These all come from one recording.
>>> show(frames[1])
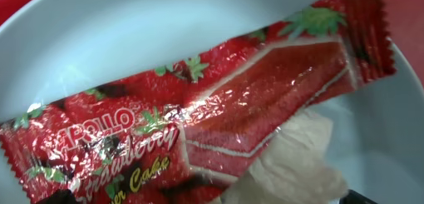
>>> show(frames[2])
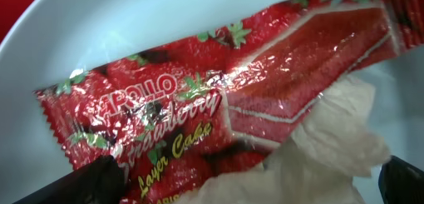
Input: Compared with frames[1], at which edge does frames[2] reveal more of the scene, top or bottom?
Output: bottom
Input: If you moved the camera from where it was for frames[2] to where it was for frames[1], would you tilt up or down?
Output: up
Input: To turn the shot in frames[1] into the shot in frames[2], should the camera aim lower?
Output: yes
